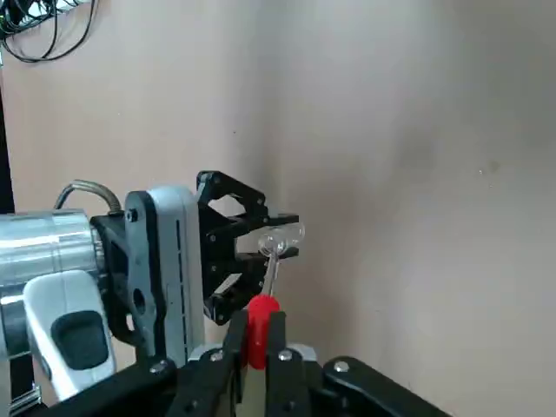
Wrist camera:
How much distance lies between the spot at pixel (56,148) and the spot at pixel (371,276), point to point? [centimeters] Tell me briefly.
roughly 86.4 cm
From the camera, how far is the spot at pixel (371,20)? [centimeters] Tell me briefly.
I'd estimate 41.0 cm.
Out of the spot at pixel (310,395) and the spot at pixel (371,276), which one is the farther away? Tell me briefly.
The spot at pixel (371,276) is deeper.
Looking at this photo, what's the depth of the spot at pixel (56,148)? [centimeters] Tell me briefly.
Looks like 87.6 cm.
